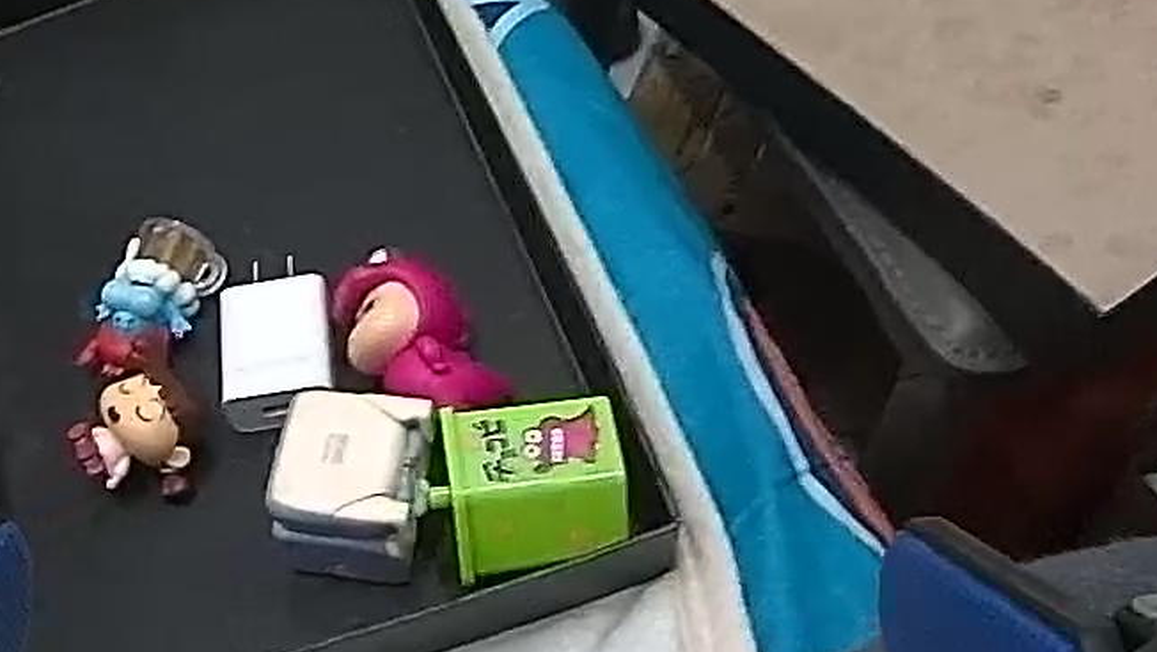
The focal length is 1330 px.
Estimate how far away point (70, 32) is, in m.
0.585
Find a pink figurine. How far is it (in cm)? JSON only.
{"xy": [403, 331], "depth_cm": 42.2}
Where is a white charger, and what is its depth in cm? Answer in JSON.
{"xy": [274, 350], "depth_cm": 43.6}
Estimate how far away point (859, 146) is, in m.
0.476
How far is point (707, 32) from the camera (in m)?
0.536
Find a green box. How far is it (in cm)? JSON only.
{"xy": [533, 485], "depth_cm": 36.1}
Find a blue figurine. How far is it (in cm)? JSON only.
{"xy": [144, 302], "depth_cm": 45.2}
